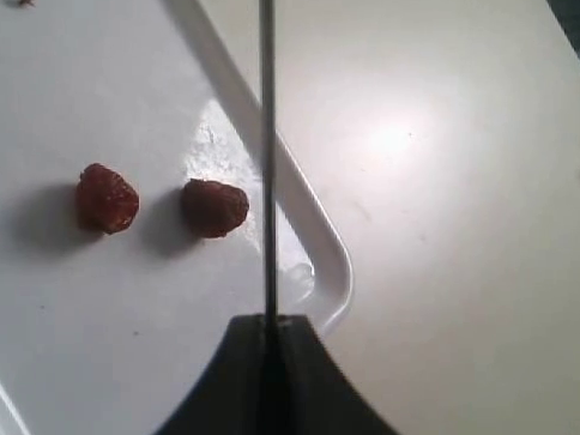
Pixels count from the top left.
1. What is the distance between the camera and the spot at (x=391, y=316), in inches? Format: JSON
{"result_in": 13}
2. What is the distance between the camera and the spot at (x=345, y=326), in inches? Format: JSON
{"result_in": 12}
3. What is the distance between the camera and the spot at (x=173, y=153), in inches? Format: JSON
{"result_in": 11}
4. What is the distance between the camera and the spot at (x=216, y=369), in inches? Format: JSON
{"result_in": 4}
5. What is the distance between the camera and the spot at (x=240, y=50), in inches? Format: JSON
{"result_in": 13}
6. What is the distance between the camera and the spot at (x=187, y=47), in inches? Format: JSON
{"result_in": 12}
